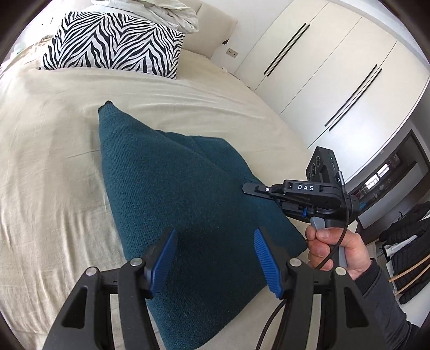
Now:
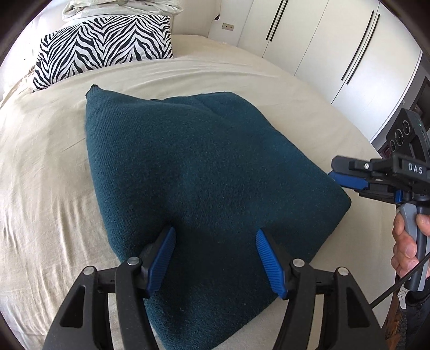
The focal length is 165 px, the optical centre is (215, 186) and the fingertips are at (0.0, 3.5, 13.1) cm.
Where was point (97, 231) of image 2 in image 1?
[100, 246]
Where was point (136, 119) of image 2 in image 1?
[154, 153]
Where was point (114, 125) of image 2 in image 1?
[136, 153]
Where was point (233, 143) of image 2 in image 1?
[223, 189]
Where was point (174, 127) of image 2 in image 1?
[183, 168]
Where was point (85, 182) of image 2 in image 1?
[90, 198]
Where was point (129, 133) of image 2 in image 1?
[149, 165]
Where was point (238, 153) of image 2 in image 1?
[226, 198]
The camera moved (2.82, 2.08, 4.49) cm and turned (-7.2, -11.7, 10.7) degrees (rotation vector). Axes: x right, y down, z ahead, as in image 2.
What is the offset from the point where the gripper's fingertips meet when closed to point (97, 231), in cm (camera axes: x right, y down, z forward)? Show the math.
Same point in image 1: (100, 246)
Lens distortion: significant, but it mostly cancels in the depth
Without the rotation = (100, 246) rotated by (7.2, 11.7, -10.7) degrees = (157, 233)
Disparity in x = 157 - 97 = 60 px
Pixels from centre = 157 - 215 = -58 px
Depth = (focal length * move right - pixels from centre * move ahead) / disparity = (165 * 2.82 - (-58) * 4.49) / 60 = (465.3 - (-260.42)) / 60 = 725.72 / 60 = 12.1 cm
Right of the camera ≈ -11.0 cm
Down from the camera ≈ 4.2 cm
From the fingertips = (right, down, depth) - fingertips = (-11.0, 4.2, 12.1) - (0.0, 3.5, 13.1) = (-11.0, 0.7, -1.0) cm
Would the fingertips close on that exact spot? no
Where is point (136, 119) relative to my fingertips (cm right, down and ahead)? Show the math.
Same point in image 1: (154, 153)
Lens distortion: too large to triangulate
Estimated depth ≈ 12.7 cm
Right of the camera ≈ -7.1 cm
Down from the camera ≈ -6.0 cm
From the fingertips = (right, down, depth) - fingertips = (-7.1, -6.0, 12.7) - (0.0, 3.5, 13.1) = (-7.1, -9.5, -0.4) cm
Would the fingertips close on that exact spot? no
